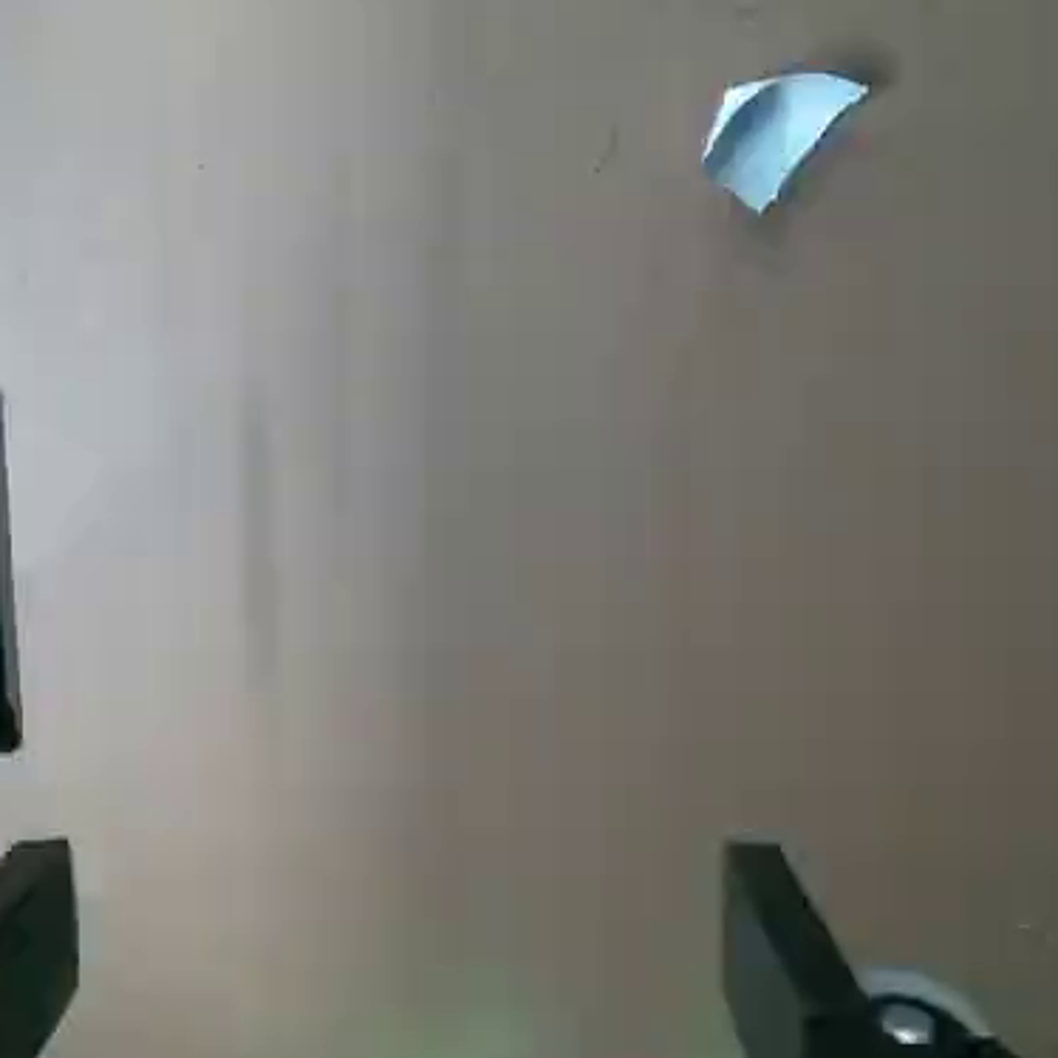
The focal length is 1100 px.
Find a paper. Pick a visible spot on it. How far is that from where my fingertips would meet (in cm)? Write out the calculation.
Where the fingertips would meet: at (407, 855), depth ≈ 15.6 cm
Paper: at (768, 125), depth ≈ 49.2 cm
Ahead = object depth - fingertip depth = 49.2 - 15.6 = 33.6 cm
Right of the fingertips ≈ 14.4 cm
Down from the fingertips ≈ -21.0 cm
Total distance = sqrt(ahead^2 + right^2 + down^2) = sqrt(33.6^2 + 14.4^2 + (-21.0)^2) = 42.2 cm
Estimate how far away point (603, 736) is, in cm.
58.3
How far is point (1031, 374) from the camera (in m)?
0.51
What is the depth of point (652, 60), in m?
0.49
